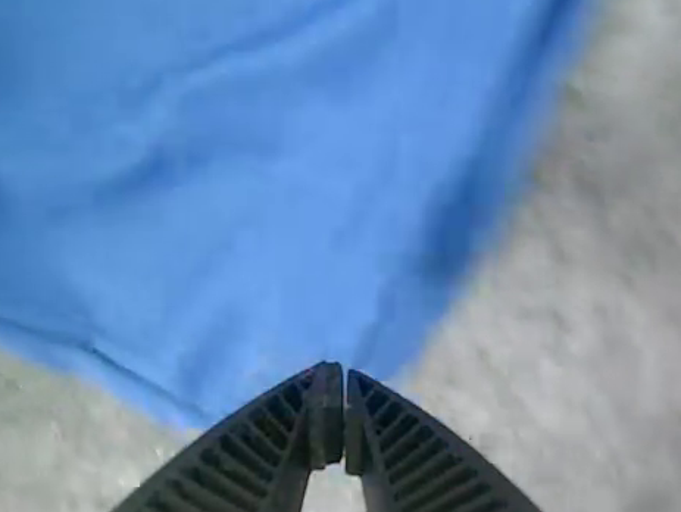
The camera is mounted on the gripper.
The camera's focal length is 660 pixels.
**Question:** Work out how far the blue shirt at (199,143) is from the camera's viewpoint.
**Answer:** 18.4 cm.

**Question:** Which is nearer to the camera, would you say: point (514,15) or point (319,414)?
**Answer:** Point (319,414).

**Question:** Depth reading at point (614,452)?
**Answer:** 19.8 cm.

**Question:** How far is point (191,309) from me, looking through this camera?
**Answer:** 19.6 cm.

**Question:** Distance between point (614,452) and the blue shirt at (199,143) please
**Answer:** 15.3 cm.

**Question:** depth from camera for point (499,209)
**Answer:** 18.3 cm.

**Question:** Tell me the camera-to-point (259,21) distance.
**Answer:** 17.5 cm.

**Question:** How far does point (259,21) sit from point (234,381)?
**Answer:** 10.2 cm.

